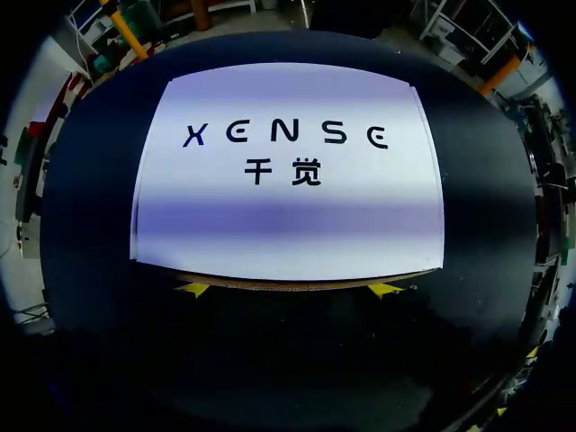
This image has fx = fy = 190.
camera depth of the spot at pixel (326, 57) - 15cm
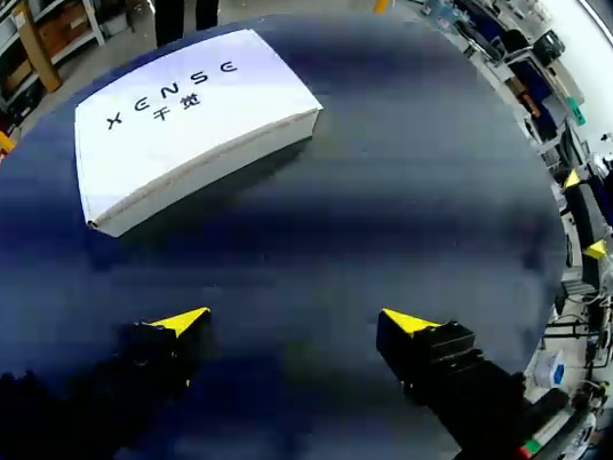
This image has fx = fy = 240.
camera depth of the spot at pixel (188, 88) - 15cm
